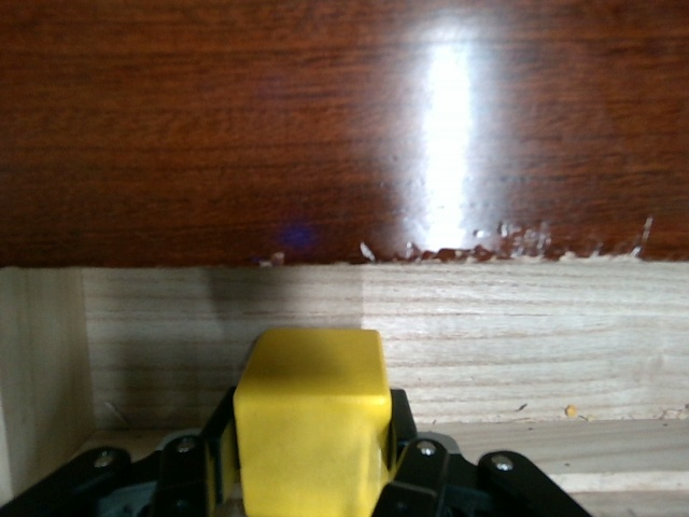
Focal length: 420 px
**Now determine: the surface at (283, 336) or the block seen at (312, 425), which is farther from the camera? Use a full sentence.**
Of the surface at (283, 336) and the block seen at (312, 425), the more remote from the camera is the surface at (283, 336).

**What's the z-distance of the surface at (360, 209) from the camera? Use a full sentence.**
The distance between the lens and the surface at (360, 209) is 9.8 centimetres.

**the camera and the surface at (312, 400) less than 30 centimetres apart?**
yes

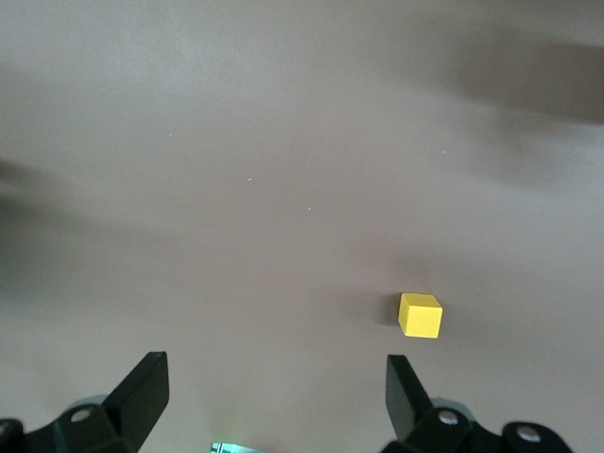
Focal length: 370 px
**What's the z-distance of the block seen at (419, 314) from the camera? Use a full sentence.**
The distance between the lens and the block seen at (419, 314) is 54.5 centimetres.

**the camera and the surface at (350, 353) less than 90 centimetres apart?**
yes

